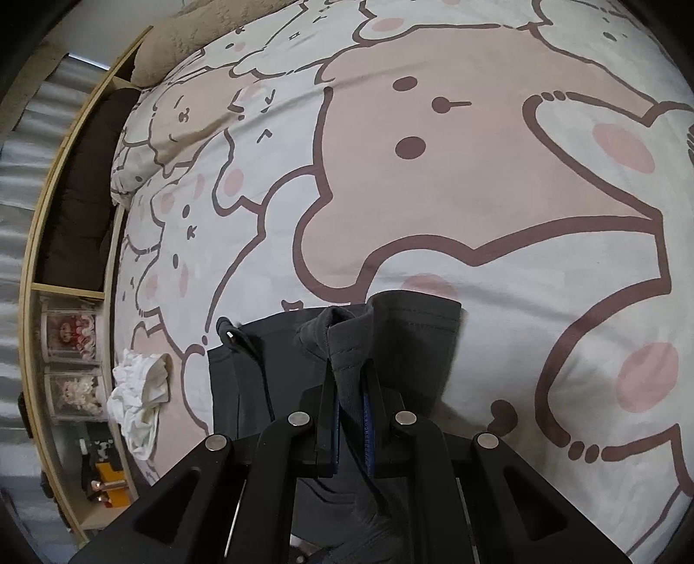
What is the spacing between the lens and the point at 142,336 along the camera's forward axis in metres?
0.379

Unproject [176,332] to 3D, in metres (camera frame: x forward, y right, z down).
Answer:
(0.322, -0.250, 0.050)

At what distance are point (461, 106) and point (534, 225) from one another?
0.115m

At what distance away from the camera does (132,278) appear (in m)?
0.433

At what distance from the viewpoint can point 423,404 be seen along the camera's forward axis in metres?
0.150

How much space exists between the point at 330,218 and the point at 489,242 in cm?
12.3

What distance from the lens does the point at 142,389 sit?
0.274 meters

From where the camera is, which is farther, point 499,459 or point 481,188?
point 481,188

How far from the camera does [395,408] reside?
0.278 ft

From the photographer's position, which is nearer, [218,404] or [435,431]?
[435,431]

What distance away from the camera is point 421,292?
160 mm

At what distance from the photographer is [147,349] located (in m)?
0.361

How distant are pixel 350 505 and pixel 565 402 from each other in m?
0.168

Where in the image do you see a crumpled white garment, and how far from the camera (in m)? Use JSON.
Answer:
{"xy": [139, 390], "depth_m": 0.273}

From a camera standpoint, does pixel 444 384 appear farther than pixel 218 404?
No

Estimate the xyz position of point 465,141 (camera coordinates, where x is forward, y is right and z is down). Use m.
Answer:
(0.158, 0.085, -0.114)

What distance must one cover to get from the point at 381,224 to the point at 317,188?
0.077 metres

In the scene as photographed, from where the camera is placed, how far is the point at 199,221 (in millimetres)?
328
